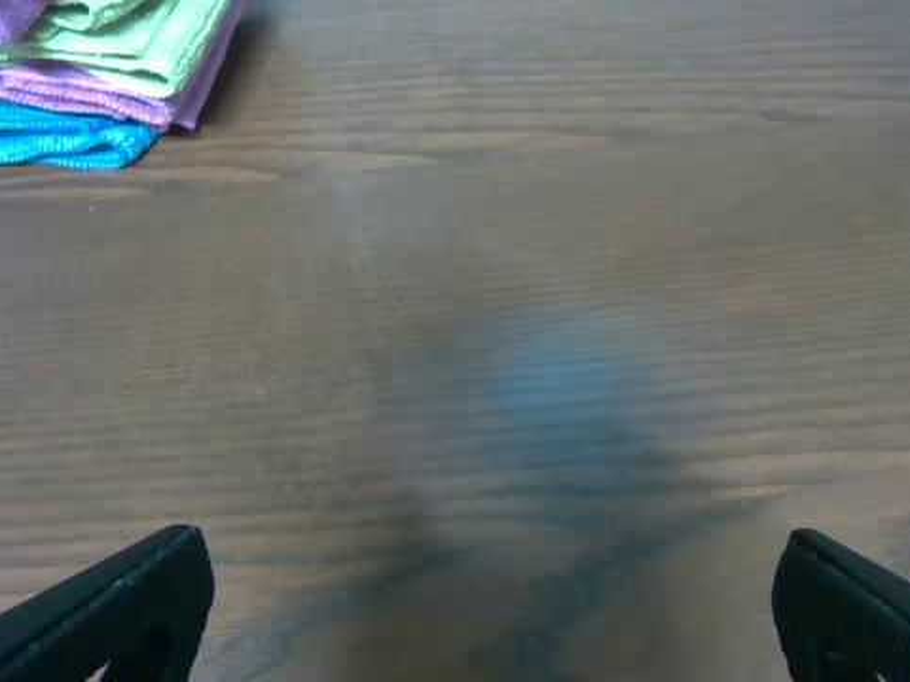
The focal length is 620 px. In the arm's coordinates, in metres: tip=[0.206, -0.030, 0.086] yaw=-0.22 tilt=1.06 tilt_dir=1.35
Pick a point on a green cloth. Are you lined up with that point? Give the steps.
Green cloth: at (139, 53)
Going straight down, the gripper lands at: (484, 653)
Offset right in the image ≈ -0.147 m
Offset up in the image ≈ 0.218 m
Image right, in the arm's axes = (cos(yaw), sin(yaw)) = (cos(-0.22), sin(-0.22)) = (0.976, -0.218)
Image up, in the arm's axes = (-sin(yaw), cos(yaw)) = (0.218, 0.976)
Move = offset right * image right + offset up * image up = -0.147 * (0.976, -0.218) + 0.218 * (0.218, 0.976) = (-0.096, 0.245) m
Target = tip + move = (0.206, -0.030) + (-0.096, 0.245) = (0.110, 0.215) m
Distance to move = sqrt((-0.096)^2 + 0.245^2) = 0.263 m
Lined up (within 0.02 m)? 0.263 >= 0.02, so no
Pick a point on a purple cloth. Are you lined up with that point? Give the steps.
Purple cloth: at (52, 86)
Going straight down, the gripper lands at: (484, 653)
Offset right in the image ≈ -0.185 m
Offset up in the image ≈ 0.208 m
Image right, in the arm's axes = (cos(yaw), sin(yaw)) = (cos(-0.22), sin(-0.22)) = (0.976, -0.218)
Image up, in the arm's axes = (-sin(yaw), cos(yaw)) = (0.218, 0.976)
Move = offset right * image right + offset up * image up = -0.185 * (0.976, -0.218) + 0.208 * (0.218, 0.976) = (-0.135, 0.243) m
Target = tip + move = (0.206, -0.030) + (-0.135, 0.243) = (0.071, 0.213) m
Distance to move = sqrt((-0.135)^2 + 0.243^2) = 0.278 m
Lined up (within 0.02 m)? 0.278 >= 0.02, so no
